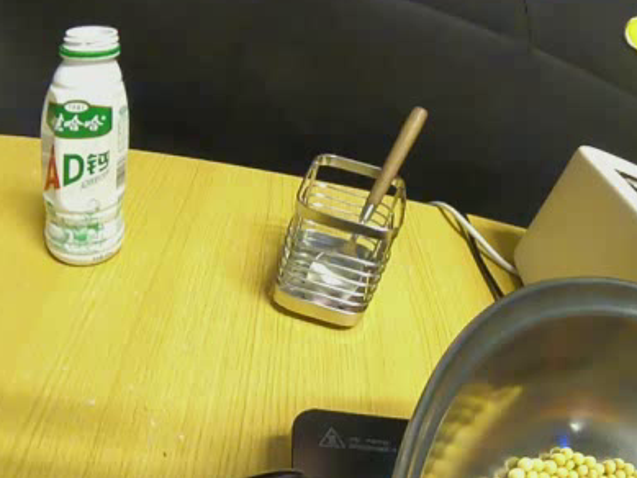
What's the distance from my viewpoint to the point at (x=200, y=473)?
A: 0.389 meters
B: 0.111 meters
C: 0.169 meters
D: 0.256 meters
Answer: D
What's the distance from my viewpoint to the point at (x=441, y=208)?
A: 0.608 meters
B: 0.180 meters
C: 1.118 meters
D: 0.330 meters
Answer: A
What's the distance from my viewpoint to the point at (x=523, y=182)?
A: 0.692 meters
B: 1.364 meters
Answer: A
